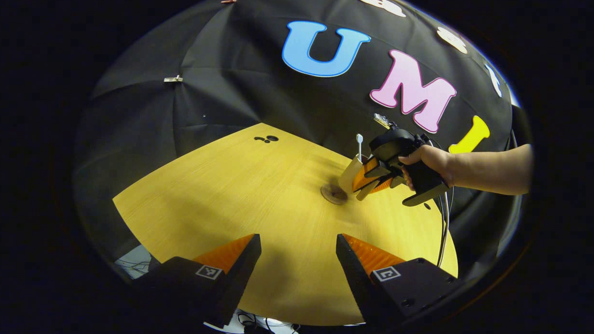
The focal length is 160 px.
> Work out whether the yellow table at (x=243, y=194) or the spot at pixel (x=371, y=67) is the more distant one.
the spot at pixel (x=371, y=67)
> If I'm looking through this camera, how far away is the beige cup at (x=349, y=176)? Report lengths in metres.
0.390 m
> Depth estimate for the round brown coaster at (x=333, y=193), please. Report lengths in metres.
0.449 m
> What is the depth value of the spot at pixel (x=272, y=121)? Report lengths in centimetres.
72.9 cm
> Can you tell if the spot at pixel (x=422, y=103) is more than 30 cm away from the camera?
yes
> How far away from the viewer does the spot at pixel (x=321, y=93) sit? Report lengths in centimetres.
57.6 cm
